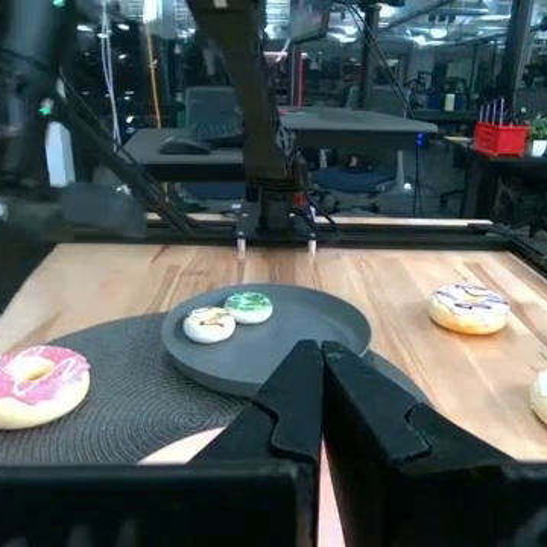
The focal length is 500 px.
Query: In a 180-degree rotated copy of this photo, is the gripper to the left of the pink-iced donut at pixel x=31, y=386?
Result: Yes.
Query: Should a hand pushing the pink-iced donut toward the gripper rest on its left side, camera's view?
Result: Yes.
